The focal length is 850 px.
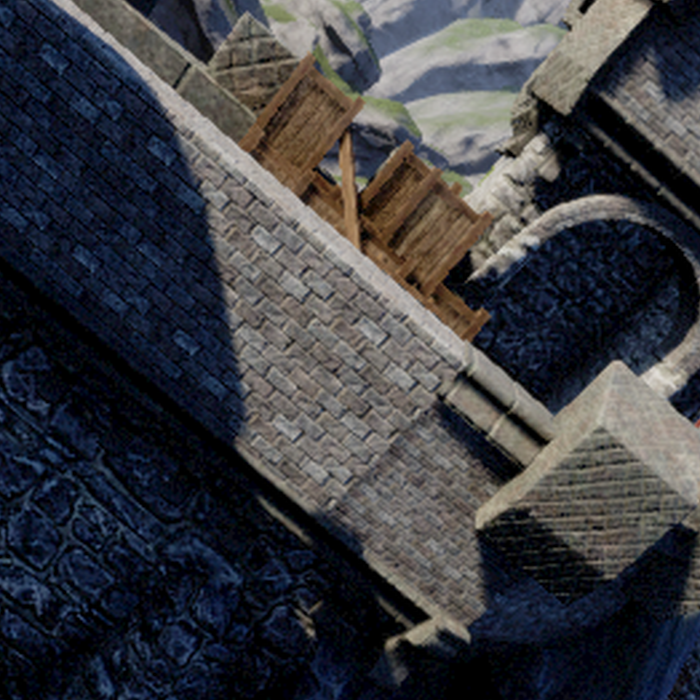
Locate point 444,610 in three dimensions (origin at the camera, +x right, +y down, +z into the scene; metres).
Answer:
(1.12, 3.18, 10.20)

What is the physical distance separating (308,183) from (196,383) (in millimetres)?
4073

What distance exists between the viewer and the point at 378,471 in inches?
388

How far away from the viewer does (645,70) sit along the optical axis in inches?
495

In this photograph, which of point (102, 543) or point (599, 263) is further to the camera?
point (599, 263)

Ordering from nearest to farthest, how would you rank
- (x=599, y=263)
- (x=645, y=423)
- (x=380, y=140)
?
(x=645, y=423) < (x=599, y=263) < (x=380, y=140)

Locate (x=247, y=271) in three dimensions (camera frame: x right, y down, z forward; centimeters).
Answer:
(-117, -83, 949)

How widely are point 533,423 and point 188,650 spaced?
524 cm

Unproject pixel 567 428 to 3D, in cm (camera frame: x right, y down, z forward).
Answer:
(232, 89, 941)

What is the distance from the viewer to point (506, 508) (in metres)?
9.19

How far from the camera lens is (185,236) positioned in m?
9.49

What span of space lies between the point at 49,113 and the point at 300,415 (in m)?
4.31

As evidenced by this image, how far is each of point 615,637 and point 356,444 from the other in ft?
18.7

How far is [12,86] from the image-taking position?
30.7 ft

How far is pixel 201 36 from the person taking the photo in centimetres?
6412

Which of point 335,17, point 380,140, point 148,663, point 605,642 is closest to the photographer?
point 148,663

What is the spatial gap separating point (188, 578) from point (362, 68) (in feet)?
236

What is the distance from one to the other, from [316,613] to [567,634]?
3.80 metres

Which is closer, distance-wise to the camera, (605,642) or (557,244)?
(605,642)

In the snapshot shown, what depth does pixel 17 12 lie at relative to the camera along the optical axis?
917 cm

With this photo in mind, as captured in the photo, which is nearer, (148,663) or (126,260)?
(126,260)

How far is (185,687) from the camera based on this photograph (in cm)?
1069

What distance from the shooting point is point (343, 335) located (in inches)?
375
